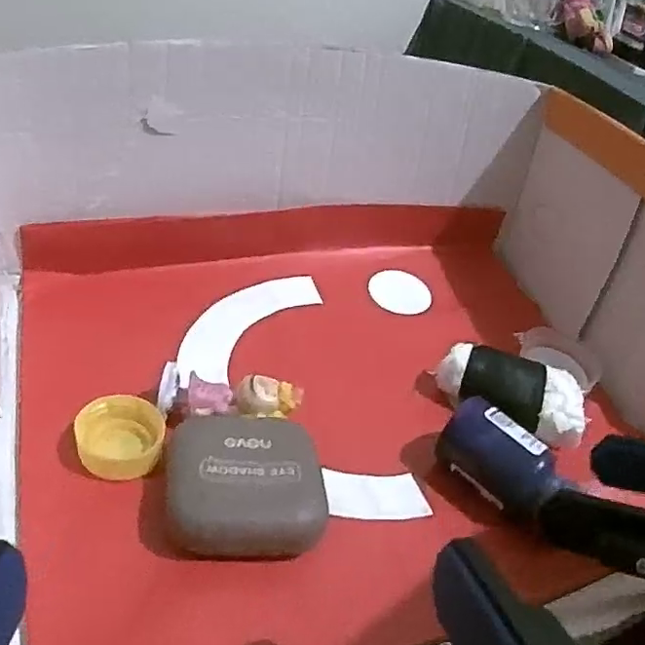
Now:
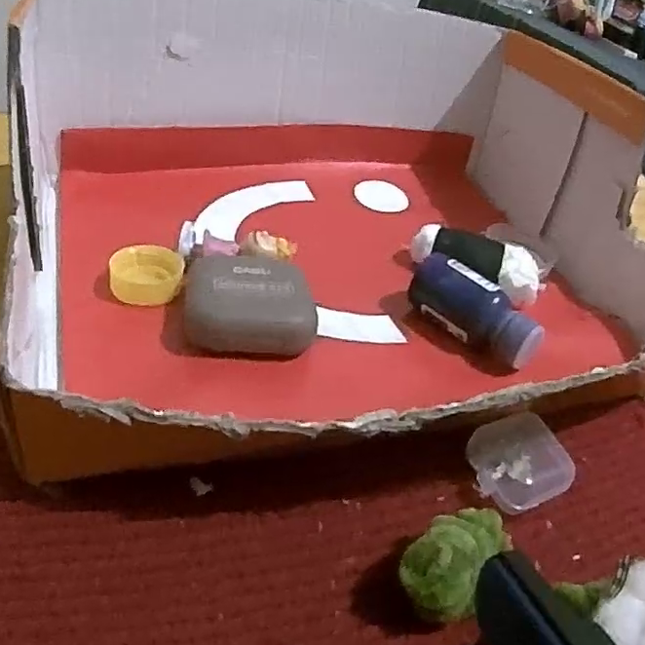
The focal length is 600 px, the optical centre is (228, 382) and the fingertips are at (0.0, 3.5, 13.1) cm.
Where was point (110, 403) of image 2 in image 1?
out of view
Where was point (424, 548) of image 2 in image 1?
out of view
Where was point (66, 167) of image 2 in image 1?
[29, 267]
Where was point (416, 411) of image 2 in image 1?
out of view
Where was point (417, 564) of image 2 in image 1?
out of view
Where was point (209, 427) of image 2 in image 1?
out of view
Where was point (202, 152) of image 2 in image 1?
[189, 244]
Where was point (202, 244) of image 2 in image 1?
[187, 390]
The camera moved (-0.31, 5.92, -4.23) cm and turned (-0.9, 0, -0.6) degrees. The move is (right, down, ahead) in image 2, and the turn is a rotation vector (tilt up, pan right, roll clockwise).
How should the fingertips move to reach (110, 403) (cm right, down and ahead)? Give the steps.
In image 1: out of view, so can't triangulate
Depth ≈ 14.6 cm
Right of the camera = (x - centre x) × depth / focal length = (110 - 228) × 14.6 / 600 = -2.9 cm
Down from the camera = (y - centre y) × depth / focal length = (403 - 382) × 14.6 / 600 = 0.5 cm
Offset = (right, down, depth) - fingertips = (-2.9, 0.5, 14.6) - (0.0, 3.5, 13.1) = (-2.9, -3.0, 1.5) cm
If I closed now, would that point be between the fingertips? no
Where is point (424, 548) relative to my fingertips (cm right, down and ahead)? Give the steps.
In image 1: out of view, so can't triangulate
Depth ≈ 15.3 cm
Right of the camera ≈ 5.3 cm
Down from the camera ≈ 4.5 cm
Offset = (right, down, depth) - fingertips = (5.3, 4.5, 15.3) - (0.0, 3.5, 13.1) = (5.3, 1.0, 2.2) cm
If I closed now, would that point be between the fingertips? no
